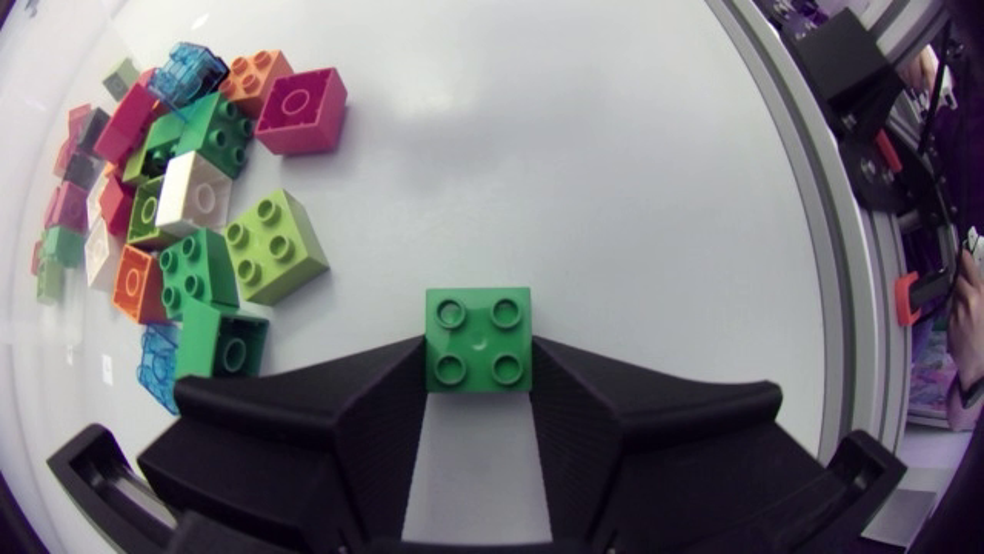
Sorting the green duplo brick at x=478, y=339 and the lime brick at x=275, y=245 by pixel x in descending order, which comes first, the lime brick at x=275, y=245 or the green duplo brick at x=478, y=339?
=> The green duplo brick.
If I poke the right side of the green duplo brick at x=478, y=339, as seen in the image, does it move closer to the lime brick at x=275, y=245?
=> Yes.
